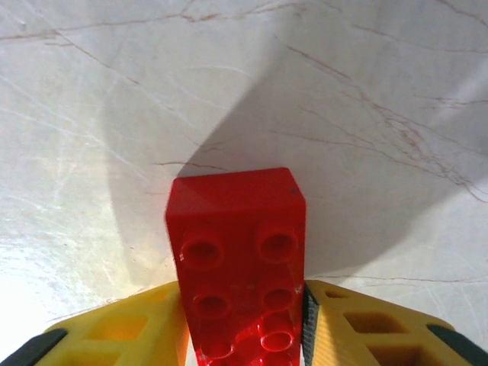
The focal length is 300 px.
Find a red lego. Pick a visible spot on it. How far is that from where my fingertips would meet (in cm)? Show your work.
Where the fingertips would meet: at (245, 297), depth ≈ 9.3 cm
Red lego: at (236, 224), depth ≈ 6.8 cm
Ahead = object depth - fingertip depth = 6.8 - 9.3 = -2.5 cm
Right of the fingertips ≈ -0.2 cm
Down from the fingertips ≈ -2.6 cm
Total distance = √(ahead² + right² + down²) = √((-2.5)² + (-0.2)² + (-2.6)²) = 3.6 cm
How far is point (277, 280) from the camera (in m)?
0.074
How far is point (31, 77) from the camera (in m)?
0.067
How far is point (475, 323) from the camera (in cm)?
12.3
